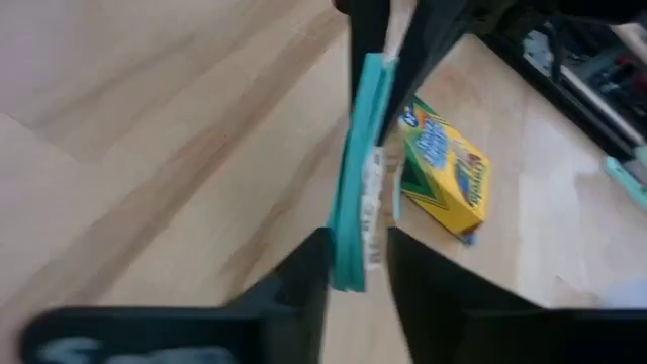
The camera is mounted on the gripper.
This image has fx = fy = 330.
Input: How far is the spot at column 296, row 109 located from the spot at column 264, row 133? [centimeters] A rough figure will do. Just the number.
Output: 4
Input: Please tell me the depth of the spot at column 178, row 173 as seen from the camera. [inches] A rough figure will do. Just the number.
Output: 7
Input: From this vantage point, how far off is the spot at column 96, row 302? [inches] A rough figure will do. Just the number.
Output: 5
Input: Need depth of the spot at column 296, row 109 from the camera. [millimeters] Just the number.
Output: 231
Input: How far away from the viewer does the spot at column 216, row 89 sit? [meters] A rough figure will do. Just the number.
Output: 0.21
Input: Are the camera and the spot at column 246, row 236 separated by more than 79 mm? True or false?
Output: True
